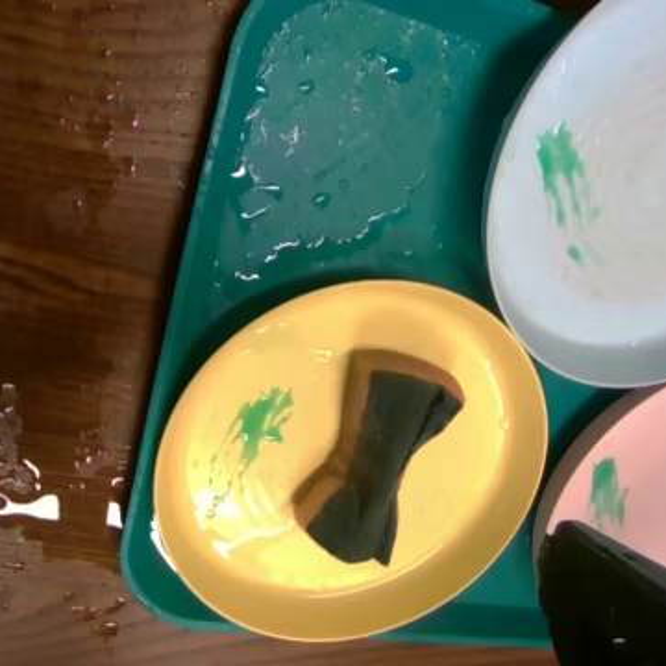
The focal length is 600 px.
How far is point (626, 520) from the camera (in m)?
0.342
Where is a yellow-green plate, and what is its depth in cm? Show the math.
Position in the image: (246, 443)
Edge pixels: (174, 561), (528, 359)
Apparent size = sqrt((528 - 174)**2 + (561 - 359)**2) = 408 px
Physical size ~ 18.6 cm
Distance from the camera = focal length * physical size / apparent size = 600 * 18.6 / 408 = 27.4 cm
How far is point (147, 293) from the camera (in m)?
0.253
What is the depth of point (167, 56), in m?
0.226
